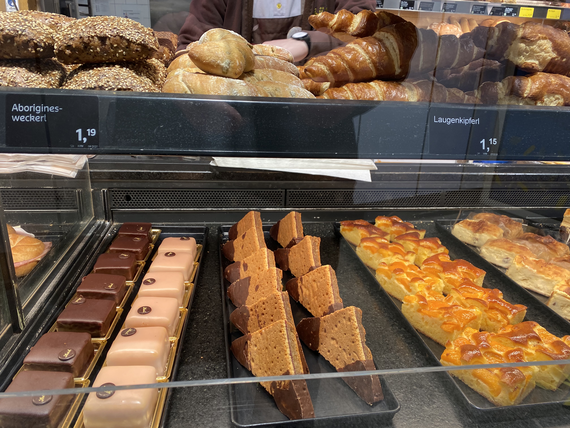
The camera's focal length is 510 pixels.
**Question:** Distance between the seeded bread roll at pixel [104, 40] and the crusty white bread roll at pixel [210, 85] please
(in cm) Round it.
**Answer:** The distance from the seeded bread roll at pixel [104, 40] to the crusty white bread roll at pixel [210, 85] is 12 cm.

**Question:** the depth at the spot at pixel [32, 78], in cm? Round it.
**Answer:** The spot at pixel [32, 78] has a depth from the camera of 50 cm.

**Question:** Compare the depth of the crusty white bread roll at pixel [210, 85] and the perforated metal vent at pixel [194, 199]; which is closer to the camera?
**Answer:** Comparing the crusty white bread roll at pixel [210, 85] with the perforated metal vent at pixel [194, 199], the nearer to the camera is the crusty white bread roll.

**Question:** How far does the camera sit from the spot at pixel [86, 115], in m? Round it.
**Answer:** From the lens, the spot at pixel [86, 115] is about 0.47 m away.

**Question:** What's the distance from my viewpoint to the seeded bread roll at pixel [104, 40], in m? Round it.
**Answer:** From where the picture was taken, the seeded bread roll at pixel [104, 40] is about 0.51 m away.

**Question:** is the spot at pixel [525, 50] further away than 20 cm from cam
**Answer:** Yes.

